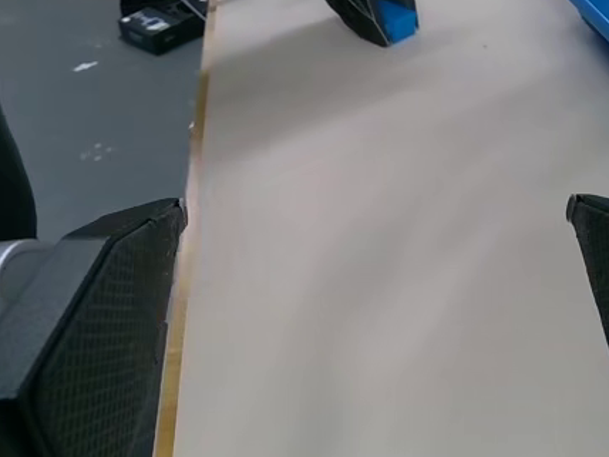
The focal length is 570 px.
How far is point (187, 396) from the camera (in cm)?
17.1
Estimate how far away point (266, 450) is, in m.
0.158
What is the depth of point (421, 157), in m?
0.256
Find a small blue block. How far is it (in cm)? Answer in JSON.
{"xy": [400, 20], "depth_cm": 33.0}
